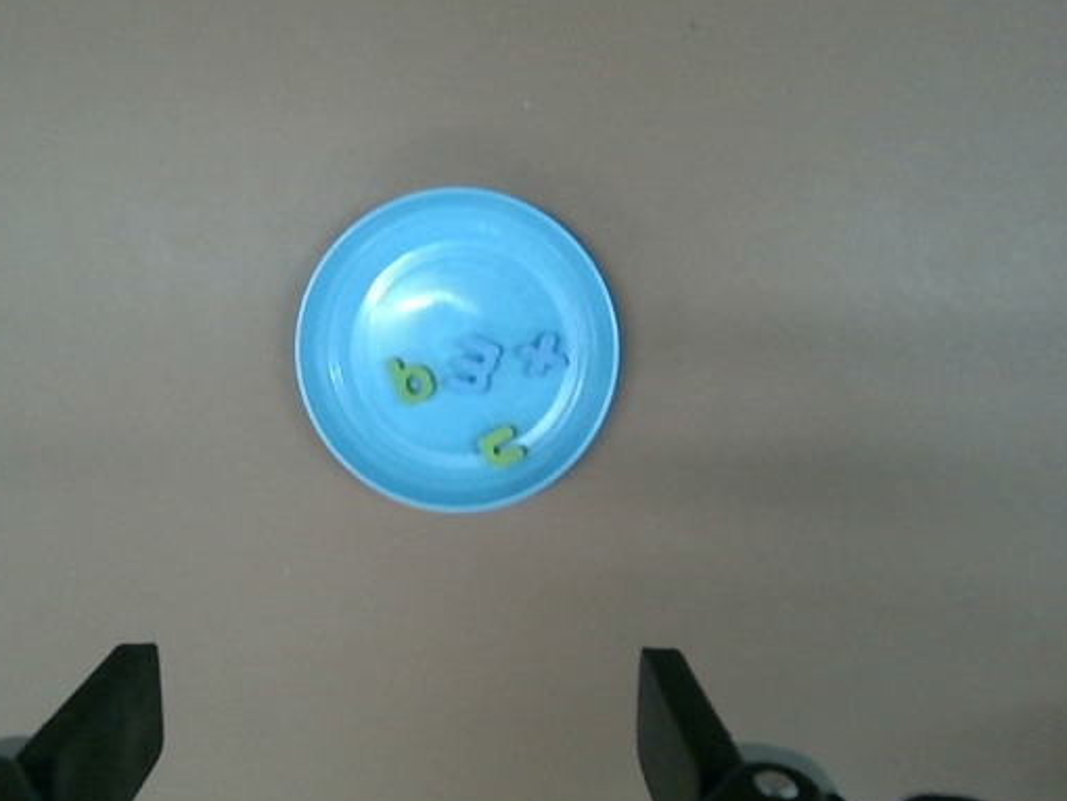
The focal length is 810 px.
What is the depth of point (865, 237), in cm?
49.8
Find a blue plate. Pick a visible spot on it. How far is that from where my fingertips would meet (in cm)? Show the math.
Where the fingertips would meet: at (399, 693), depth ~ 16.4 cm
Blue plate: at (459, 341), depth ~ 51.7 cm
Forward = object depth - fingertip depth = 51.7 - 16.4 = 35.3 cm
Right of the fingertips ~ 1.6 cm
Down from the fingertips ~ -9.1 cm
Distance = sqrt(forward**2 + right**2 + down**2) = sqrt(35.3**2 + 1.6**2 + (-9.1)**2) = 36.5 cm
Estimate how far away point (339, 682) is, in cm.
55.9
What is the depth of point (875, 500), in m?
0.517
